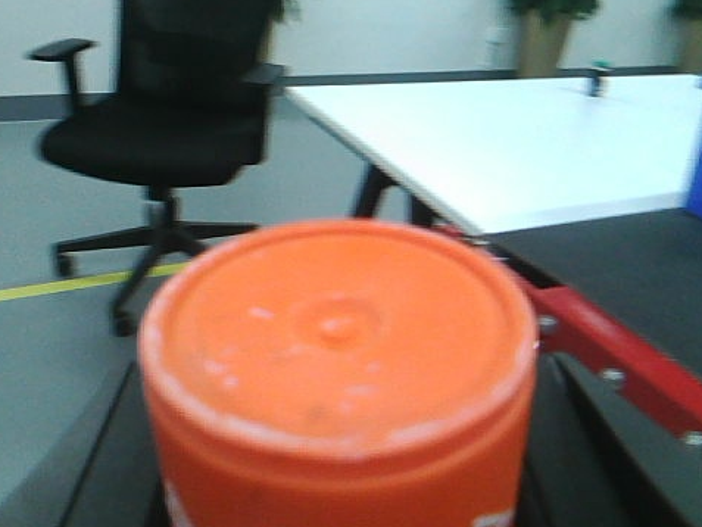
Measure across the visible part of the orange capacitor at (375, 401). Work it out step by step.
Physical span ≈ 4.1 cm
Opposite edges: (146, 401), (532, 401)
Span in pixels = 532 − 146 = 386 px
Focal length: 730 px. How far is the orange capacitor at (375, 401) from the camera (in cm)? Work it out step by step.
Depth = focal length × physical span / span in pixels = 730 × 4.1 / 386 = 7.8 cm
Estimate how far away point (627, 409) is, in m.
0.09
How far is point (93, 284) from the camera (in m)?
2.24
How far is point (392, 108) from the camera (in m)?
1.35
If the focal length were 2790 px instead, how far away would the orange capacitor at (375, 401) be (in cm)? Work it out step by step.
Depth = focal length × physical span / span in pixels = 2790 × 4.1 / 386 = 29.6 cm
